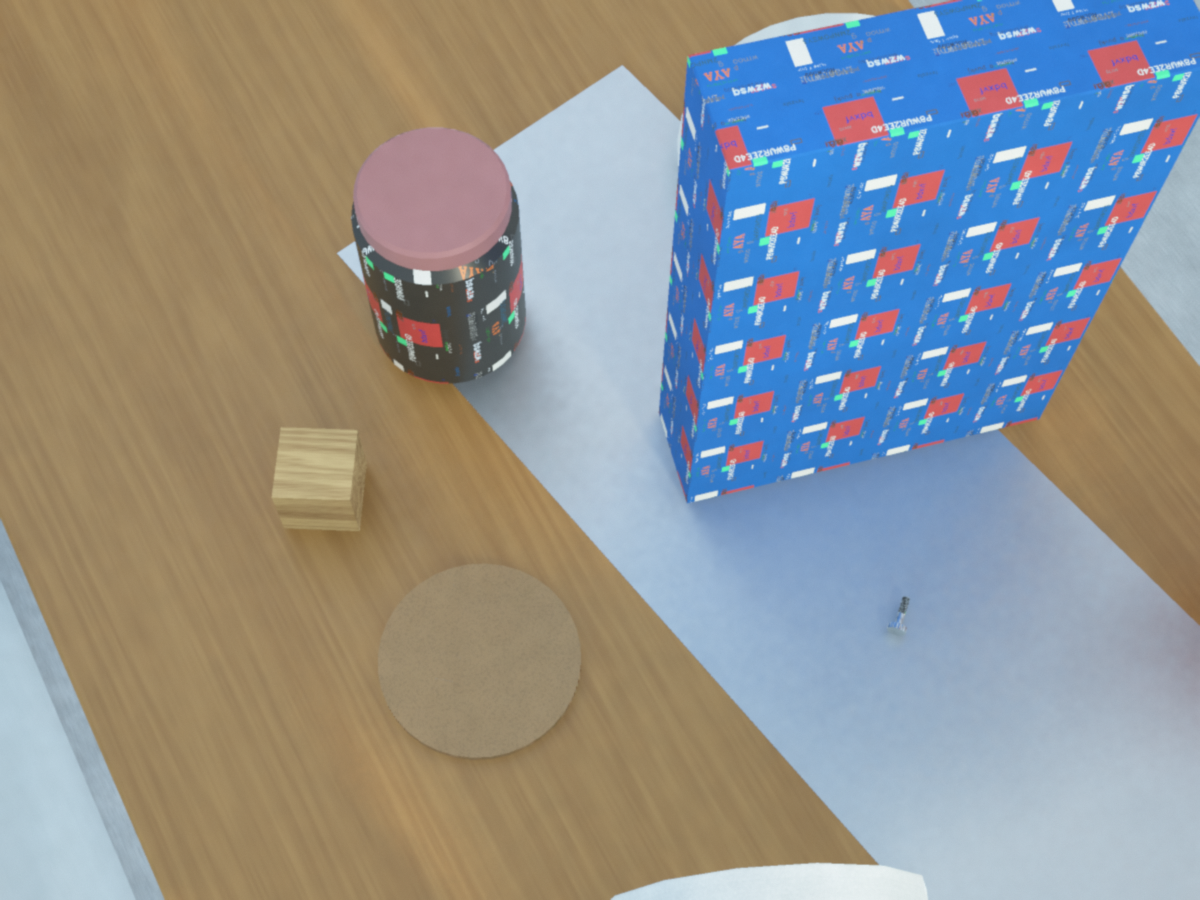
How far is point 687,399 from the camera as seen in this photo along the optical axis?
0.802m

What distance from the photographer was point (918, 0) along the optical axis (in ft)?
7.210

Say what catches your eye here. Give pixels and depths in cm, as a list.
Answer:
- coaster [479, 661]: 83.4 cm
- box [907, 224]: 67.7 cm

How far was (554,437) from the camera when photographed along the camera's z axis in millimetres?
891

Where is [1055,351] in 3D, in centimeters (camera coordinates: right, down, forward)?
(22.2, -4.8, 82.5)

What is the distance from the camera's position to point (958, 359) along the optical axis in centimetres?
80.4

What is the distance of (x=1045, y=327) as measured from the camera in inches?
31.38

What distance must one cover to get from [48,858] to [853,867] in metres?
1.019

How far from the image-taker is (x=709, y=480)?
0.855m

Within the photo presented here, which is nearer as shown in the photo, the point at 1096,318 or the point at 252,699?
the point at 252,699

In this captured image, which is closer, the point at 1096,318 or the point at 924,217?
the point at 924,217

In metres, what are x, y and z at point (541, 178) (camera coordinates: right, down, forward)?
(-0.033, -0.154, 0.963)

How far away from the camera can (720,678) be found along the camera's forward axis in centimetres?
83.4

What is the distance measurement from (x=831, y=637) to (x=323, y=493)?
0.262 m

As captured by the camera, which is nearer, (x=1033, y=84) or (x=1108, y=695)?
(x=1033, y=84)

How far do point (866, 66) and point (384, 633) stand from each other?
0.375 metres

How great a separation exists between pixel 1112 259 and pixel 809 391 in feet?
0.483

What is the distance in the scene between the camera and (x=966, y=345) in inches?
31.19
